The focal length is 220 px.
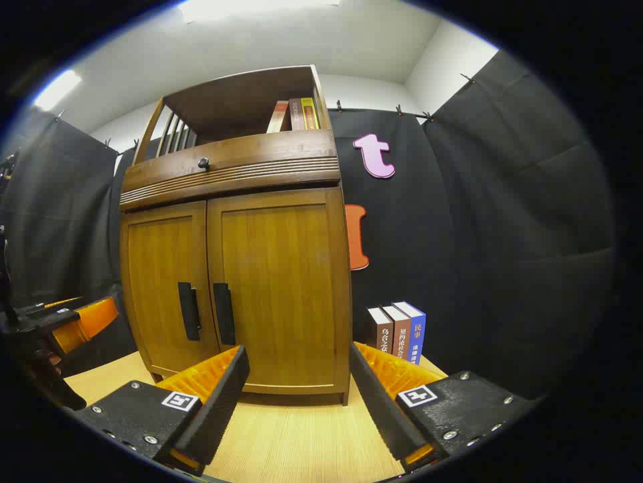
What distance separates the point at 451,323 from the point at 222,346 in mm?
989

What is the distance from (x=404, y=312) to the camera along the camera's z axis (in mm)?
454

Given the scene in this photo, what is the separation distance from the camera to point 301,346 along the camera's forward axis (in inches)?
15.25

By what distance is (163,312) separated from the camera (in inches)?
14.66

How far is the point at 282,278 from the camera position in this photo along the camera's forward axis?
0.39m

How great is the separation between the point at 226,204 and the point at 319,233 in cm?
20.0

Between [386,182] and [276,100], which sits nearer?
[276,100]

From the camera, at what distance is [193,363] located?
14.75 inches

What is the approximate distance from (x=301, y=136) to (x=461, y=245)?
0.89 m

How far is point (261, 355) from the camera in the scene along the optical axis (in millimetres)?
383

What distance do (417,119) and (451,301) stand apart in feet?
3.75

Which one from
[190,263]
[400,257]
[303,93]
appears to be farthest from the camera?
[400,257]

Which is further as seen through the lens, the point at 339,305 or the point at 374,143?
the point at 374,143

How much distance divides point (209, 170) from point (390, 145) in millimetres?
895

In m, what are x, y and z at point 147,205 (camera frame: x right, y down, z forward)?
(-0.402, -0.101, 0.375)

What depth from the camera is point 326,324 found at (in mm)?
391

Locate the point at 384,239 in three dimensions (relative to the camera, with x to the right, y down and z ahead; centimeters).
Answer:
(27.5, -0.9, 90.0)

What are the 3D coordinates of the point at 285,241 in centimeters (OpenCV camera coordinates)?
(-6.7, 0.1, 39.8)

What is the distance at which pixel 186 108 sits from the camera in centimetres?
58.8

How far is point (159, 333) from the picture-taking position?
0.37 metres

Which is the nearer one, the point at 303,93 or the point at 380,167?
the point at 303,93

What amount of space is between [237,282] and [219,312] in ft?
0.26

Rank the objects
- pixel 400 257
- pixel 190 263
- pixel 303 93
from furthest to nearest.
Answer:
pixel 400 257, pixel 303 93, pixel 190 263
